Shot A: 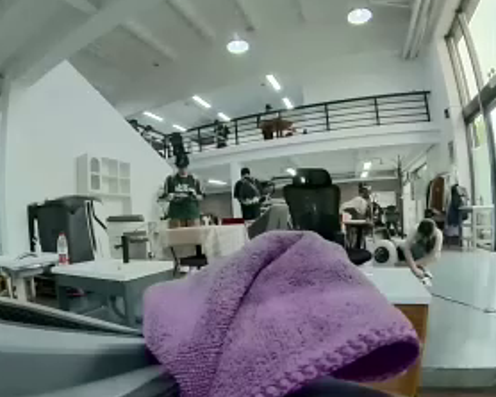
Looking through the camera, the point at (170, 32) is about 18.3 feet away.
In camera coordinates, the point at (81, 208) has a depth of 8.4 feet.
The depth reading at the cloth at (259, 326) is 0.3 feet.
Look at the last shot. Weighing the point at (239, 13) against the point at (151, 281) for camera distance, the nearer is the point at (151, 281).
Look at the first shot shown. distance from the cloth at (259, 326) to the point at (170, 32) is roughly 22.6 feet
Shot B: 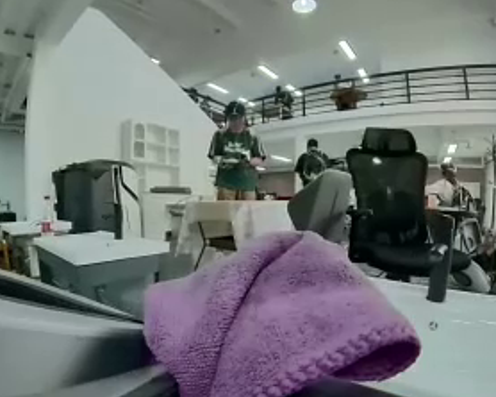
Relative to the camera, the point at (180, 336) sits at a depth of 0.3 feet.
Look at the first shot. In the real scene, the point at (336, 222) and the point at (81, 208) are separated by 8.4 feet, point to point.
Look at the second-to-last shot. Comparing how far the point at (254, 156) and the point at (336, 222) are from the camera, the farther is the point at (254, 156).
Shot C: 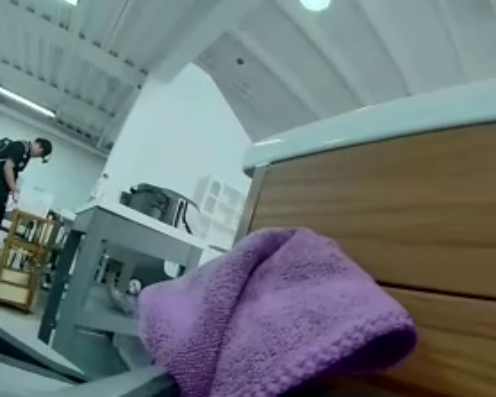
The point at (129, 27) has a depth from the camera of 8.7 feet.
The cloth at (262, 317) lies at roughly 0.3 feet from the camera.
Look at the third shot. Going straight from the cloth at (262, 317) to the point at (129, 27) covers 11.5 feet.
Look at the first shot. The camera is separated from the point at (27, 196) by 8.2 feet.
